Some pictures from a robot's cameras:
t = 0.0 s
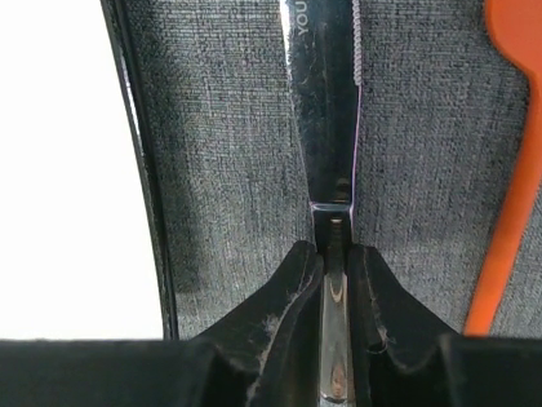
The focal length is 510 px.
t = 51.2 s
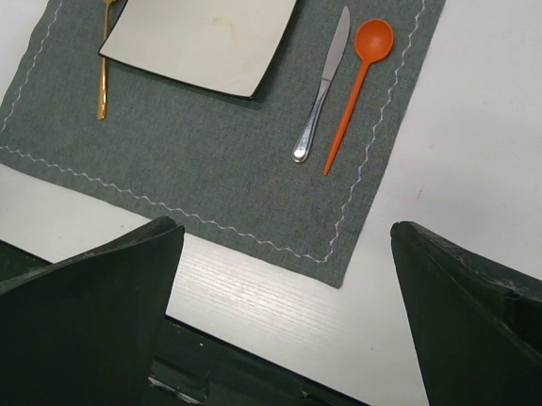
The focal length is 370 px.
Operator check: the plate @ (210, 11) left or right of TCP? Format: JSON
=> {"value": "left"}
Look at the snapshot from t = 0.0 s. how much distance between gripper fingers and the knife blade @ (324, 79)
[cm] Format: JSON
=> {"value_cm": 5.6}
